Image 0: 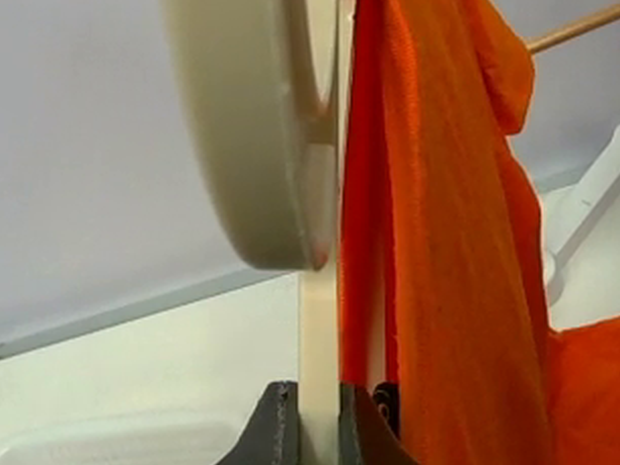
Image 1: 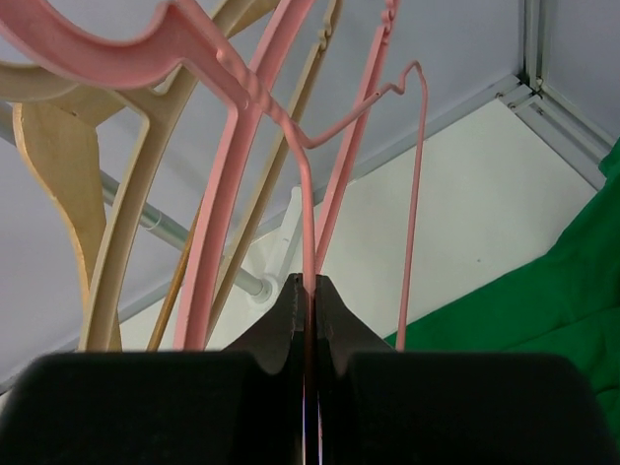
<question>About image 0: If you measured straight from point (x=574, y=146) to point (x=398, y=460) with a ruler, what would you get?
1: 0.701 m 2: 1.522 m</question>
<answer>1</answer>
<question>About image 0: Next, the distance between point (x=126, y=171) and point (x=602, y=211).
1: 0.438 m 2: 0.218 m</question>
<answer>1</answer>
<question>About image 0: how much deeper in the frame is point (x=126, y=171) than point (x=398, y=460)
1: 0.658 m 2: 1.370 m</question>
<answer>1</answer>
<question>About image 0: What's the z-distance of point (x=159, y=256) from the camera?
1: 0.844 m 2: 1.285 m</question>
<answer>1</answer>
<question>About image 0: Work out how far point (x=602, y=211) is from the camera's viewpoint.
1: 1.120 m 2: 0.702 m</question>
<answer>2</answer>
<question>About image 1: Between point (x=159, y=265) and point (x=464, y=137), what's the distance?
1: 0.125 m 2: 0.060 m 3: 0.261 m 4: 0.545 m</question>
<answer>4</answer>
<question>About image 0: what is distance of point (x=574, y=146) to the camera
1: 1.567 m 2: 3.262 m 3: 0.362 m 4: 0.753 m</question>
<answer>4</answer>
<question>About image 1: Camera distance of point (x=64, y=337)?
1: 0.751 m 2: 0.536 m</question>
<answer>1</answer>
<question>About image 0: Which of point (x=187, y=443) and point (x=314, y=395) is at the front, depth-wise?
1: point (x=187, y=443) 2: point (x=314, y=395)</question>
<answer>2</answer>
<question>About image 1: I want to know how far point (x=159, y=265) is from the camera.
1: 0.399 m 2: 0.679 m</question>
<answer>2</answer>
